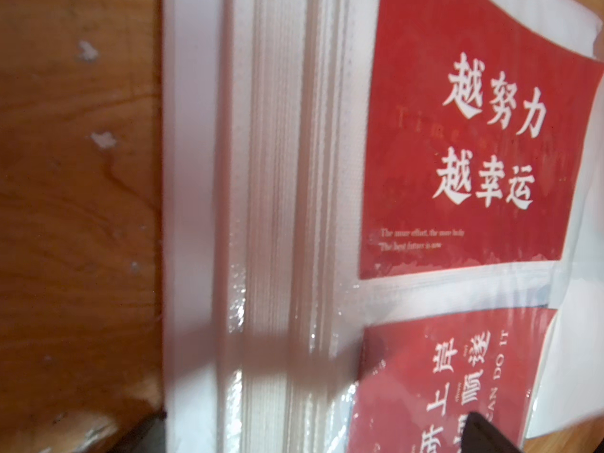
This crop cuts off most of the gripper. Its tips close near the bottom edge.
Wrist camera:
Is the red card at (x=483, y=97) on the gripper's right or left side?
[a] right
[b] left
a
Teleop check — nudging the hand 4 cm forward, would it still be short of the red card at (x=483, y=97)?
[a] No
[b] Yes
b
